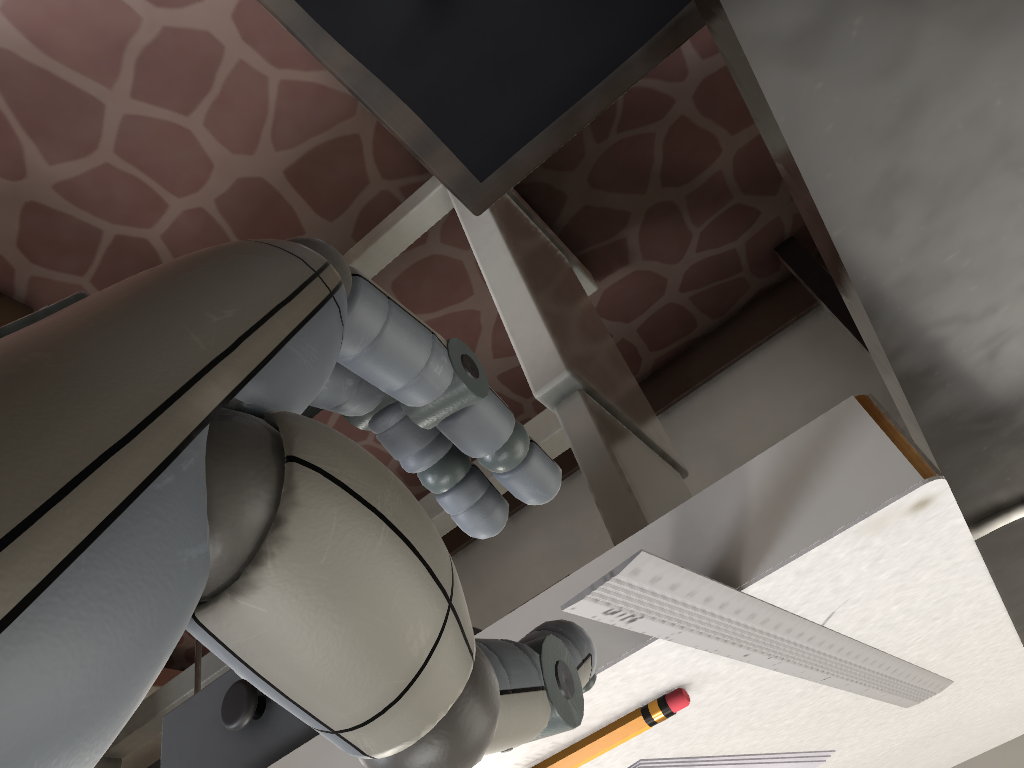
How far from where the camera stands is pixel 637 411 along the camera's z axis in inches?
28.35

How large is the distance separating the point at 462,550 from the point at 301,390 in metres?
1.374

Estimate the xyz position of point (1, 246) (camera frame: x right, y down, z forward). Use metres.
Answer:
(-0.600, -0.162, 0.850)

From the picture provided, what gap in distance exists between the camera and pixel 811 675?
303 mm

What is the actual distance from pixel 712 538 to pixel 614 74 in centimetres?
33.3

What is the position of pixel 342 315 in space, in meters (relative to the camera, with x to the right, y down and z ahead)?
(-0.027, -0.011, 0.116)

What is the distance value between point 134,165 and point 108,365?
0.886m

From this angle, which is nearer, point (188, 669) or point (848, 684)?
point (848, 684)

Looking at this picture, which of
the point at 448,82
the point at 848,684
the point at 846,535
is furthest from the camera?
the point at 448,82

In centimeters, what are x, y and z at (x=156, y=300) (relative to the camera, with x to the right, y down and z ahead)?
(-4.2, -1.0, 8.6)

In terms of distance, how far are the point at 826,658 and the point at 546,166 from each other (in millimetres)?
800

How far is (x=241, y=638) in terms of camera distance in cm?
8.1

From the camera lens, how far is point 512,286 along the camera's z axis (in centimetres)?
67.6

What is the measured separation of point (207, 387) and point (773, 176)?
1.149m

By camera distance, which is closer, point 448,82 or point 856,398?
point 856,398

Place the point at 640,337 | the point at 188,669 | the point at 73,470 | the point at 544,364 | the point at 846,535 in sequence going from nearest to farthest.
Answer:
the point at 73,470
the point at 846,535
the point at 544,364
the point at 188,669
the point at 640,337

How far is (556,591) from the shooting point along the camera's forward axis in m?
0.263

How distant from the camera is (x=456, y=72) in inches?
16.97

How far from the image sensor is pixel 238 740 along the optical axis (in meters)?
0.343

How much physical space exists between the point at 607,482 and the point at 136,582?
491 millimetres

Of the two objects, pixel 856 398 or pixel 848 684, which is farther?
pixel 848 684

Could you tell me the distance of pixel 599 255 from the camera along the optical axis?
1.112 metres

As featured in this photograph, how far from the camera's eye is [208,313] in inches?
3.50
